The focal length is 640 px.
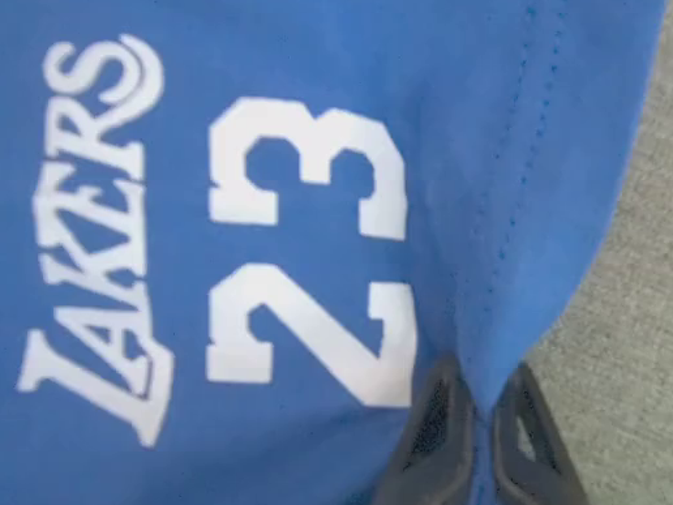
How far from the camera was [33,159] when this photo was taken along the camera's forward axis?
105 millimetres

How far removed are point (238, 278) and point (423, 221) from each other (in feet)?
0.094

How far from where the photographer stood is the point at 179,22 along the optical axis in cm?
10.6

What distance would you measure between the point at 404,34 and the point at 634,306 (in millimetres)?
54

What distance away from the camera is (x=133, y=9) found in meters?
0.107

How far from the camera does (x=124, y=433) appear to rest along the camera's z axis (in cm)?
9.8

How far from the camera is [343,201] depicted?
100 millimetres

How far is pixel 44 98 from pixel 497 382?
0.079 m

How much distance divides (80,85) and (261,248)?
0.037 meters

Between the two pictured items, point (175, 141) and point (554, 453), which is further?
point (175, 141)

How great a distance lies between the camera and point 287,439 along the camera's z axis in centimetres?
9.5

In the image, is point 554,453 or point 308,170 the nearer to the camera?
point 554,453

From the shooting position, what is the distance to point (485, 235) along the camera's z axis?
0.093m

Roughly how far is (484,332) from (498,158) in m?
0.026

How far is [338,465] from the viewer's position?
3.65 inches

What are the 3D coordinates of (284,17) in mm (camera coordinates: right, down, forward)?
(-7, -36, 105)

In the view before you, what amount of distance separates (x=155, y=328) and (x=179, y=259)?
0.011 metres

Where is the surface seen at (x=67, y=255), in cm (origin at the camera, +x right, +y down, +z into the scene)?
(-3.9, 0.1, 10.3)

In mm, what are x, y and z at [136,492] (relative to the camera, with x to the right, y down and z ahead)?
(-28, 35, 96)

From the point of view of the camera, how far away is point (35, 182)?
10.5 cm
